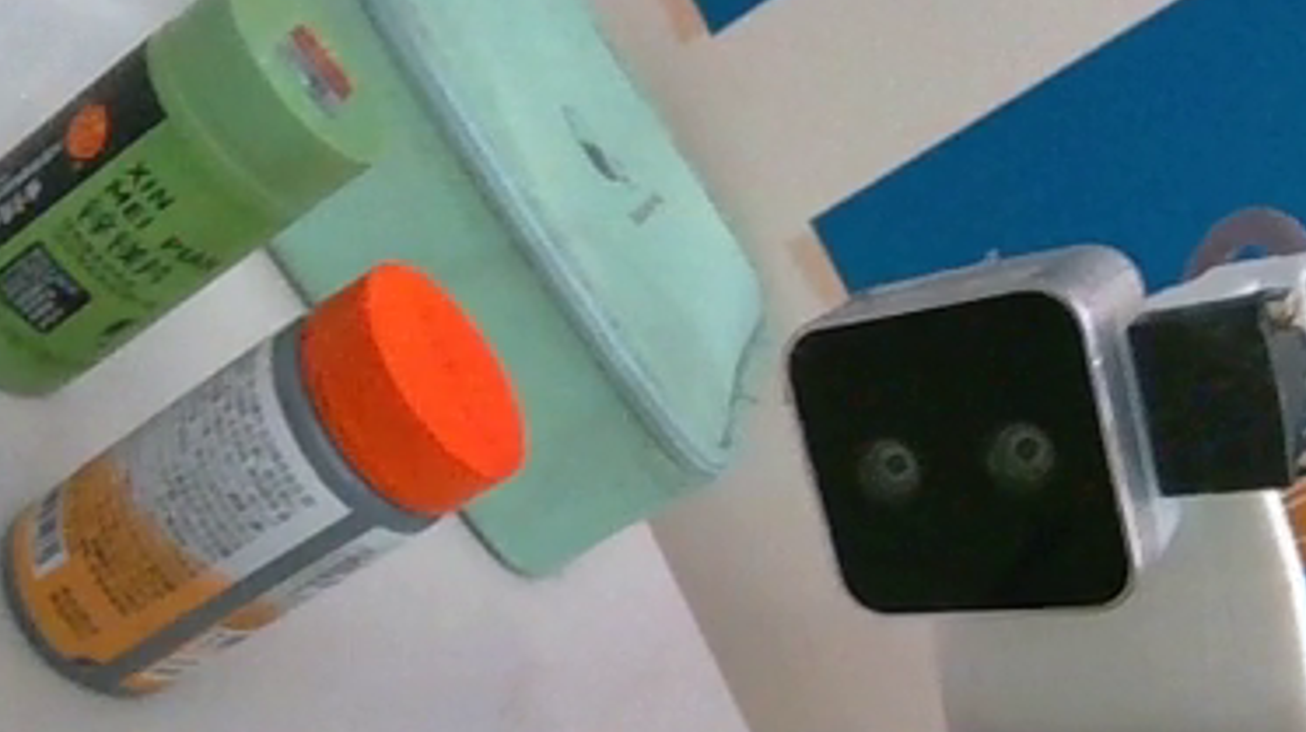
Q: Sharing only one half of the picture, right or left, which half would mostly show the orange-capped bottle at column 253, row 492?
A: left
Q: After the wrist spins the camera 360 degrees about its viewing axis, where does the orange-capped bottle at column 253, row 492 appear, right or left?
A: left
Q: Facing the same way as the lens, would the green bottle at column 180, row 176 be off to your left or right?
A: left
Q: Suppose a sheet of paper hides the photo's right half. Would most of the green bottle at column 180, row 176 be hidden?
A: no
